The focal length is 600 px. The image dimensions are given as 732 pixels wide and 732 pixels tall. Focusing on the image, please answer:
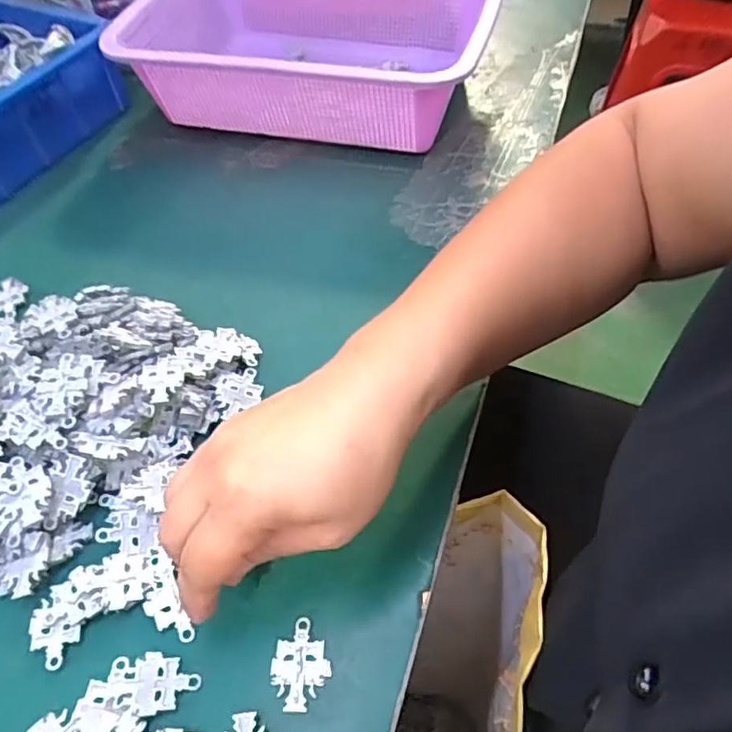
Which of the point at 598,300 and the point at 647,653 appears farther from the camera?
the point at 598,300

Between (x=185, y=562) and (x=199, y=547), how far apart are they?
0.01 m

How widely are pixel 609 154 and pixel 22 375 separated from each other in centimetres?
33.1

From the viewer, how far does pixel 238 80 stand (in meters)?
0.46

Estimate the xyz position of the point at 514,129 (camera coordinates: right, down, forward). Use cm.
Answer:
(13.0, -20.7, 53.0)

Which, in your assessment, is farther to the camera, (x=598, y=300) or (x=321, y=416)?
(x=598, y=300)

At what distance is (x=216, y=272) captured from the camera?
0.42m

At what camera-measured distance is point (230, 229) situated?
0.45m

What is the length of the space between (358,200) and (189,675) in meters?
0.34

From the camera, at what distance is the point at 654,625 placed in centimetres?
18.5

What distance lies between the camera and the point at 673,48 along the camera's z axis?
124.1 centimetres

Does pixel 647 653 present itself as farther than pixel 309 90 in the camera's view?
No

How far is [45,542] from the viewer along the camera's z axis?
29.9cm

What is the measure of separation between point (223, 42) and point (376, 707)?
59.7 cm

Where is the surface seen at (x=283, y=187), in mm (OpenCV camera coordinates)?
(-64, -140, 476)

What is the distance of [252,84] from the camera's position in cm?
46.3

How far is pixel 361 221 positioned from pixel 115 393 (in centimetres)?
22.4

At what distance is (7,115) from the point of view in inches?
18.09

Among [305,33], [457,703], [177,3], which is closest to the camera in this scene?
[177,3]

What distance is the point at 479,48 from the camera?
18.71 inches

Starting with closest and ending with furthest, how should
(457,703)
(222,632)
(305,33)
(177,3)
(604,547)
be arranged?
(604,547), (222,632), (177,3), (305,33), (457,703)

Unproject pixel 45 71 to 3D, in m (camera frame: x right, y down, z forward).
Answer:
(-0.248, -0.228, 0.474)

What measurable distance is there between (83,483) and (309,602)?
0.13m
